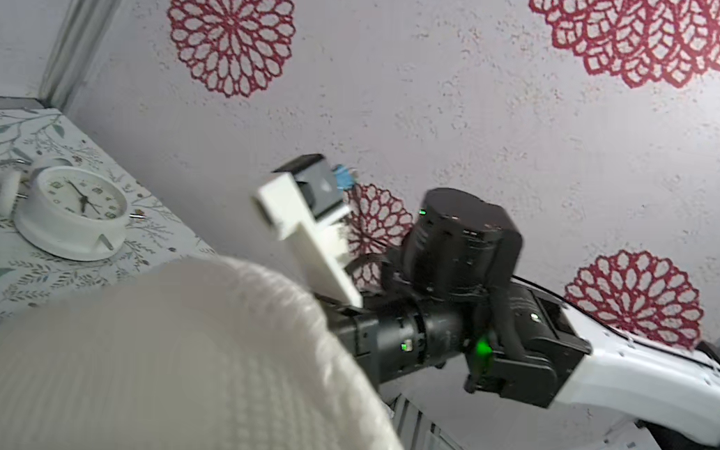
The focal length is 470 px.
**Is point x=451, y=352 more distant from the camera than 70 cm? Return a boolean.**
false

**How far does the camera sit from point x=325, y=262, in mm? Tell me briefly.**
The range from the camera to point x=325, y=262 is 280 mm.

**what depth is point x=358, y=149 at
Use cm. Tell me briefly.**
The distance from the camera to point x=358, y=149 is 72.1 cm.

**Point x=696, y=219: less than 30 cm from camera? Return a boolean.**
false

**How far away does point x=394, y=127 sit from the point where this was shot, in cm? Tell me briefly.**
The range from the camera to point x=394, y=127 is 70.0 cm.

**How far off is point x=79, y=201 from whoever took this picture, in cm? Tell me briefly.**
The z-distance from the camera to point x=79, y=201 is 61.4 cm.

